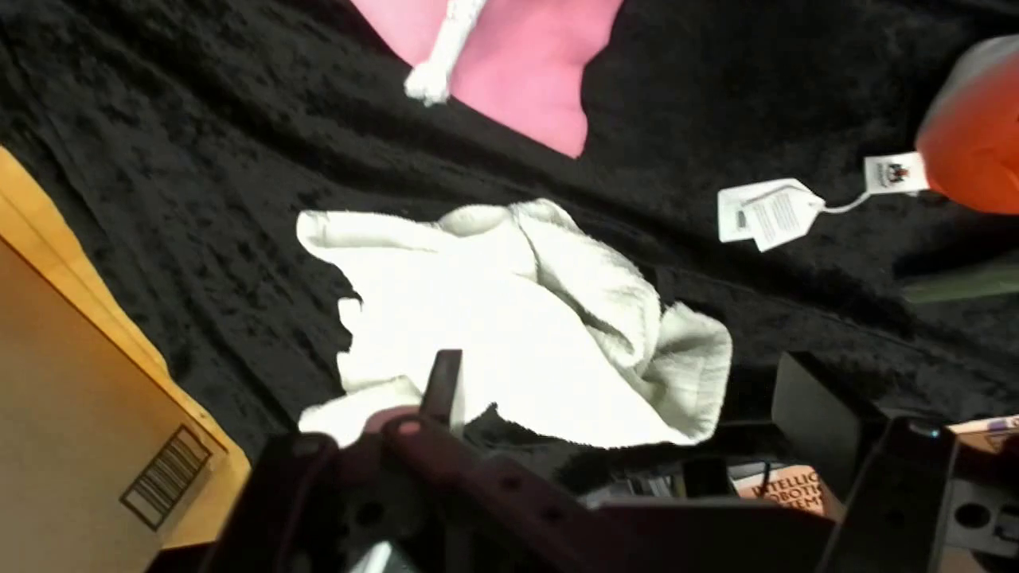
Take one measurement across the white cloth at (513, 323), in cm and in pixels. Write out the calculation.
Actual span ≈ 24.6 cm
Edges: (341, 323), (722, 323)
Apparent span = 722 − 341 = 381 px
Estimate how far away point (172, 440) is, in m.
0.469
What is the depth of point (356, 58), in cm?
30.6
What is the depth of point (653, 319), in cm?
33.5
